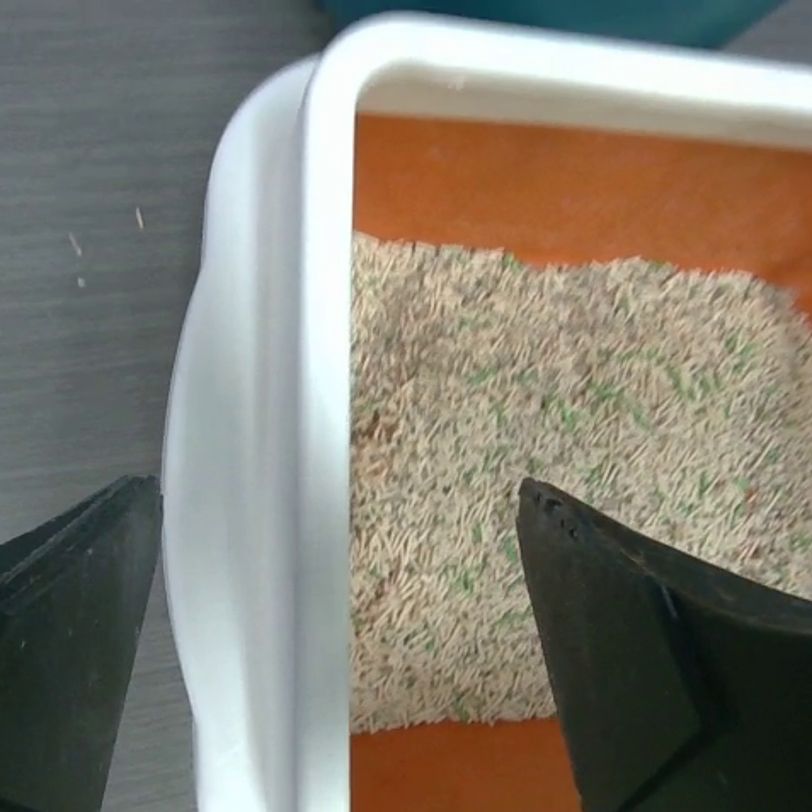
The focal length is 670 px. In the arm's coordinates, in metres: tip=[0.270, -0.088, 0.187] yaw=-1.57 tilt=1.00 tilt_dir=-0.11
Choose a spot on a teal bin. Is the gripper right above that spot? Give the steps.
Teal bin: pixel (702, 24)
Going straight down, the gripper lands at: (335, 493)
Offset right in the image ≈ 0.129 m
Offset up in the image ≈ 0.155 m
Image right, in the arm's axes = (cos(yaw), sin(yaw)) = (cos(-1.57), sin(-1.57)) = (0.001, -1.000)
Image up, in the arm's axes = (-sin(yaw), cos(yaw)) = (1.000, 0.001)
Move = offset right * image right + offset up * image up = 0.129 * (0.001, -1.000) + 0.155 * (1.000, 0.001) = (0.155, -0.129) m
Goal = tip + move = (0.270, -0.088) + (0.155, -0.129) = (0.425, -0.217) m
Distance to move = sqrt(0.155^2 + (-0.129)^2) = 0.202 m
Lined up (within 0.02 m)? 0.202 >= 0.02, so no
